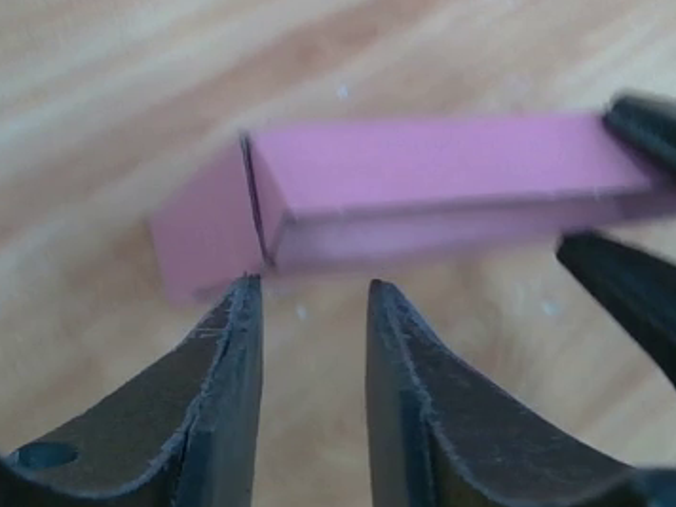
[INFO] point-to-point distance the box near column 431, row 171–pixel column 602, row 59: 0.164 m
[INFO] camera range gap pixel column 107, row 169 over the box near column 431, row 171: 0.060 m
[INFO] pixel column 247, row 143 range from camera: 0.144 m
[INFO] pixel column 107, row 169 → pixel column 599, row 242 length: 0.123 m
[INFO] camera depth of pixel column 219, row 462: 0.087 m
[INFO] camera depth of pixel column 232, row 405: 0.100 m
[INFO] pixel column 599, row 242 camera range: 0.176 m
[INFO] camera-to-pixel column 602, row 59 distance: 0.287 m
